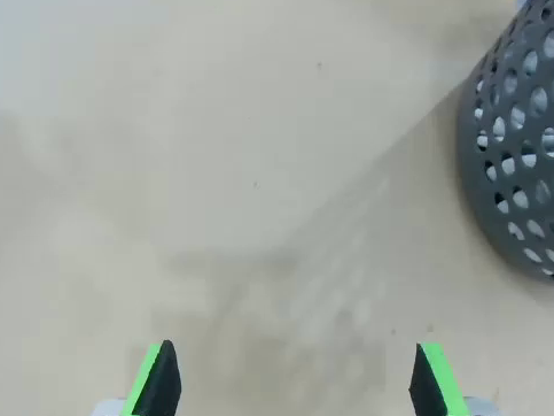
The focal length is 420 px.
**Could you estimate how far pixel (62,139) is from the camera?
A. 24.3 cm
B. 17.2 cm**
A. 24.3 cm

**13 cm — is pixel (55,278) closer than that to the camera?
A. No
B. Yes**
A. No

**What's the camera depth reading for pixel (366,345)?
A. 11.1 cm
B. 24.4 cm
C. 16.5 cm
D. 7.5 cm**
B. 24.4 cm

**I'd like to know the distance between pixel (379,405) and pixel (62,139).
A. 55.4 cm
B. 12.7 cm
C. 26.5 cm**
C. 26.5 cm

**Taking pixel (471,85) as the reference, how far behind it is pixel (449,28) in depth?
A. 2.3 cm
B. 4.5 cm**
B. 4.5 cm

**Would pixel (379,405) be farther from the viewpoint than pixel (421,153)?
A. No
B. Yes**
A. No

